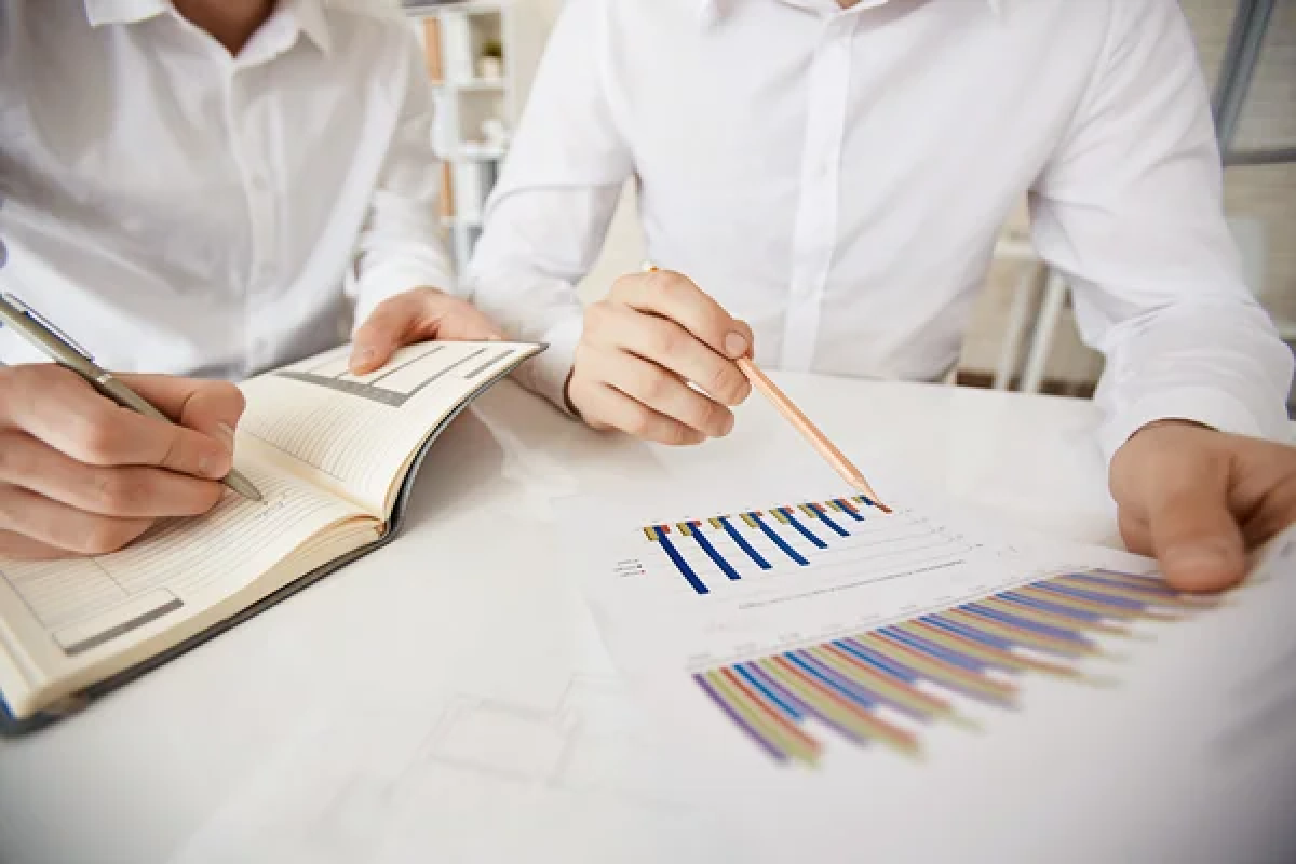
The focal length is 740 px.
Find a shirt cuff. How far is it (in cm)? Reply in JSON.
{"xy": [1182, 409], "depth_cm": 37.8}
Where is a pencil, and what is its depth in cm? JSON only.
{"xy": [804, 426], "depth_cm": 34.9}
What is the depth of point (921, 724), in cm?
20.7
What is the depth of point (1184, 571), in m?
0.258
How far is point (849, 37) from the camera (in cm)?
53.3
